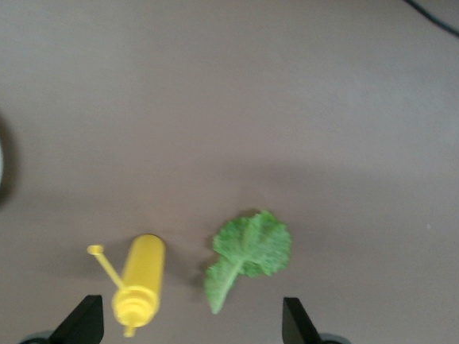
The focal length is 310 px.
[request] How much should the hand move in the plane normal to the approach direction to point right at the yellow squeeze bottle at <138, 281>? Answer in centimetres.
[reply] left: 7.3 cm and down: 6.1 cm
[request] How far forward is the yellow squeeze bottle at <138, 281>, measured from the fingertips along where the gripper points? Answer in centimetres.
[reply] approximately 17.3 cm
